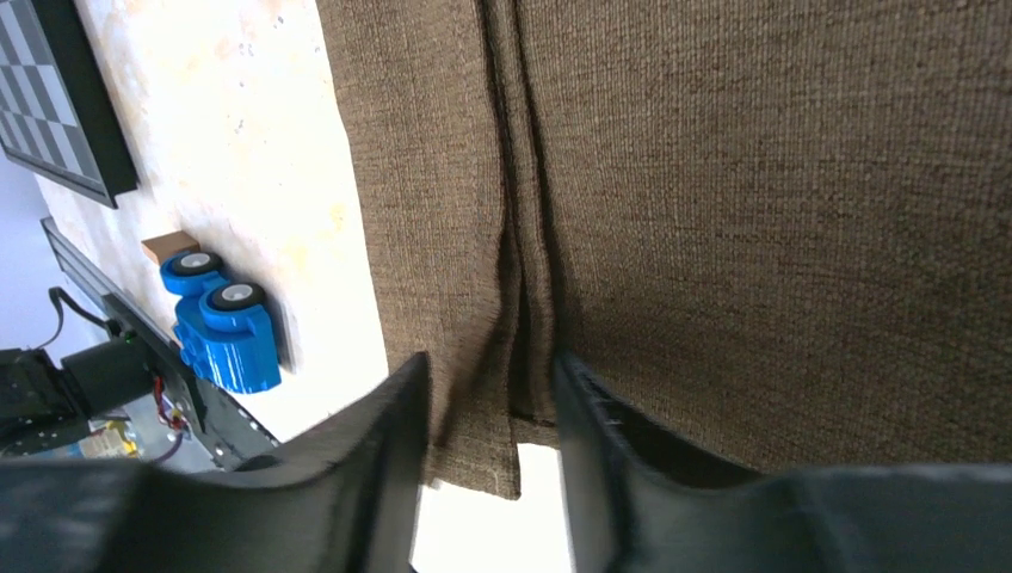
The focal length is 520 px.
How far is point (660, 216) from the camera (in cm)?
11.0
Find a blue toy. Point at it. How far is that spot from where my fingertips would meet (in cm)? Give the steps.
Where the fingertips would meet: pixel (492, 361), depth ≈ 14.9 cm
Blue toy: pixel (222, 331), depth ≈ 26.6 cm
Ahead = object depth - fingertip depth = 26.6 - 14.9 = 11.7 cm
Right of the fingertips ≈ -14.3 cm
Down from the fingertips ≈ 0.1 cm
Straight-line distance = √(ahead² + right² + down²) = √(11.7² + (-14.3)² + 0.1²) = 18.5 cm
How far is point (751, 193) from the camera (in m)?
0.099
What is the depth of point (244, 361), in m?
0.270
